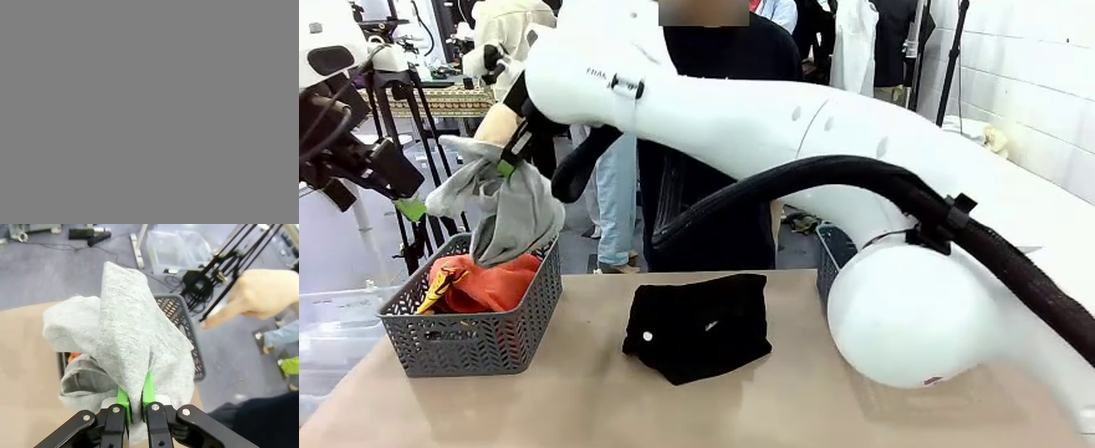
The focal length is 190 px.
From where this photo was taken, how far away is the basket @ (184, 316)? 44.9 cm
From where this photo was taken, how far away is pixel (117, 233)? 190.9 cm
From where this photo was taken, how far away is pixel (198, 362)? 41.5 cm
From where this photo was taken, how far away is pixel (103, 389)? 14.7 cm
